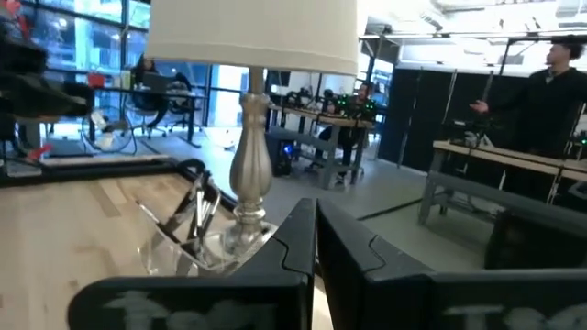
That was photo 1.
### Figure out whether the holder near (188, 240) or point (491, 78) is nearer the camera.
Pretty sure it's the holder near (188, 240).

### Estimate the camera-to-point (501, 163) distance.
Maybe 240 centimetres.

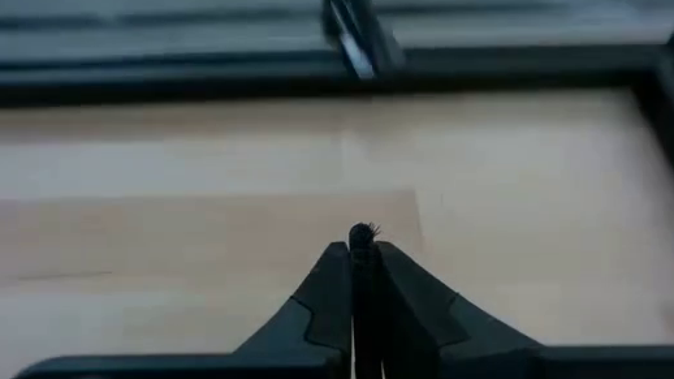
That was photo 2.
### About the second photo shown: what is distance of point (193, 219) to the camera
I'd say 18 centimetres.

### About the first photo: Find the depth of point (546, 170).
Estimated at 216 centimetres.

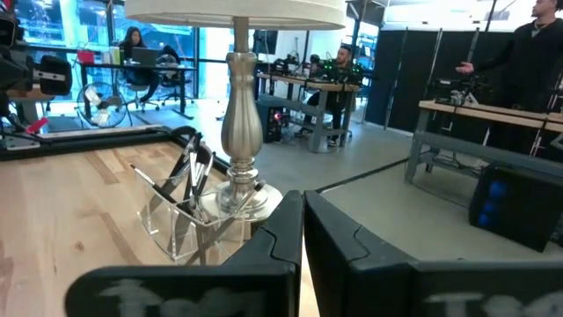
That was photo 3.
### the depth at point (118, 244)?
It's roughly 37 centimetres from the lens.

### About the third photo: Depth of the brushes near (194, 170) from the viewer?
35 centimetres or so.

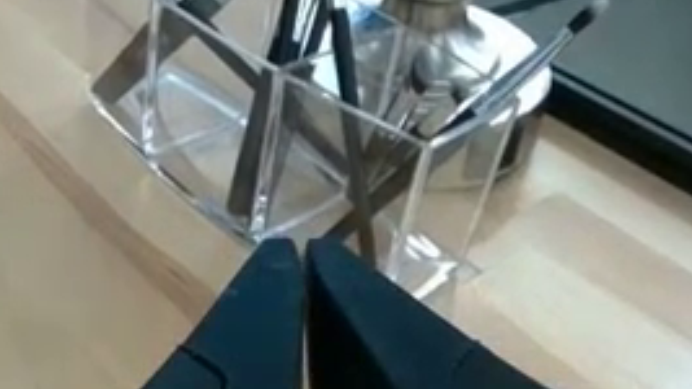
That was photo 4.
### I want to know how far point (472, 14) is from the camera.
The camera is 41 centimetres from point (472, 14).

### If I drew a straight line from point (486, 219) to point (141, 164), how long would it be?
15 centimetres or so.

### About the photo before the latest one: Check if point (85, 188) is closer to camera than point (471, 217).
yep

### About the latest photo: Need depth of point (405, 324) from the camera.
The depth is 8 centimetres.

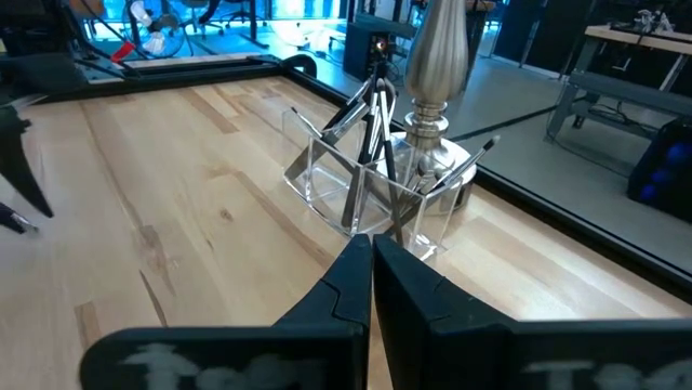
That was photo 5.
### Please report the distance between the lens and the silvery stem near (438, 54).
That's 32 centimetres.

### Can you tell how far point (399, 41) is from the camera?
Close to 350 centimetres.

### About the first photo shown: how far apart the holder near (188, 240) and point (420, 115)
Looks like 496 centimetres.

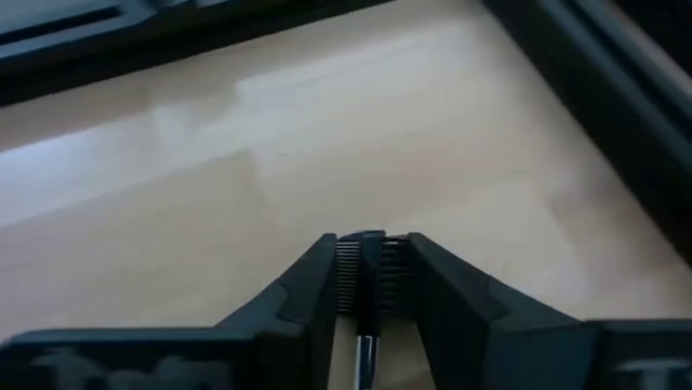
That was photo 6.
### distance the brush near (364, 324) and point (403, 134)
It's about 7 centimetres.

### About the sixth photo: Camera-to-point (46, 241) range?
Somewhere near 11 centimetres.

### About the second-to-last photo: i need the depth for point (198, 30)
The depth is 419 centimetres.

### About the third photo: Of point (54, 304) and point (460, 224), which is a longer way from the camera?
Farther: point (460, 224)

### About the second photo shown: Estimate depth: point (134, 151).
Around 19 centimetres.

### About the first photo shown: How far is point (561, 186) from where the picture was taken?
It's roughly 220 centimetres from the lens.

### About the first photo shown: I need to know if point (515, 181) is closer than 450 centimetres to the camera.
yep

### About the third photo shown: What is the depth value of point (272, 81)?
That's 405 centimetres.

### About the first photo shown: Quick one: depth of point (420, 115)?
Roughly 473 centimetres.

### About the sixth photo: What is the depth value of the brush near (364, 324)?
The depth is 10 centimetres.

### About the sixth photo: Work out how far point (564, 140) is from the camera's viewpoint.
Around 13 centimetres.

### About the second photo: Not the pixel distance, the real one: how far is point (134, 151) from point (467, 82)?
That's roughly 16 centimetres.

